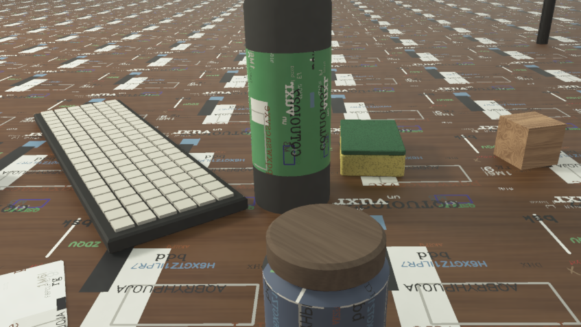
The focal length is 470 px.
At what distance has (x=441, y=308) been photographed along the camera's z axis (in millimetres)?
320

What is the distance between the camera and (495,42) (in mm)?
1274

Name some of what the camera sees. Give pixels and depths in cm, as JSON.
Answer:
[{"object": "jar", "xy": [325, 268], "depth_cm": 20.3}, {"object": "keyboard", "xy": [133, 174], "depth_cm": 49.3}, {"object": "cube", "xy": [529, 140], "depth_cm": 50.9}, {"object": "sponge", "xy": [371, 148], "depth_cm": 50.4}]

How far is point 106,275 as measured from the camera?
1.190 ft

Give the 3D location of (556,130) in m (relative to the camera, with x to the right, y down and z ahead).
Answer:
(0.290, -0.036, 0.513)

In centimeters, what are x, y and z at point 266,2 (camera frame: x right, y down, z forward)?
(-1.9, -12.7, 37.1)

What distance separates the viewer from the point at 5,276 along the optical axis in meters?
0.363

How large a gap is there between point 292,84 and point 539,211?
25.9 cm

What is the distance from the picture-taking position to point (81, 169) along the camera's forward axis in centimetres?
51.1

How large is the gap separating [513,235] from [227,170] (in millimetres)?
300

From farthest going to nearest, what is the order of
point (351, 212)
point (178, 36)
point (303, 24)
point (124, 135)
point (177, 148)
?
point (178, 36) → point (124, 135) → point (177, 148) → point (303, 24) → point (351, 212)

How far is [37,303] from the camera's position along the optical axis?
0.333 meters

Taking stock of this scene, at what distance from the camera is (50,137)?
61.5cm

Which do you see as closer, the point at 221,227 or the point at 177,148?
the point at 221,227

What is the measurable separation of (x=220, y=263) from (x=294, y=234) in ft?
0.539

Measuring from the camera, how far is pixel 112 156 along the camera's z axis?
0.542 meters

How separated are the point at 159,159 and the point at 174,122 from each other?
0.183 metres

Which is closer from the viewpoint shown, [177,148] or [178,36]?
[177,148]
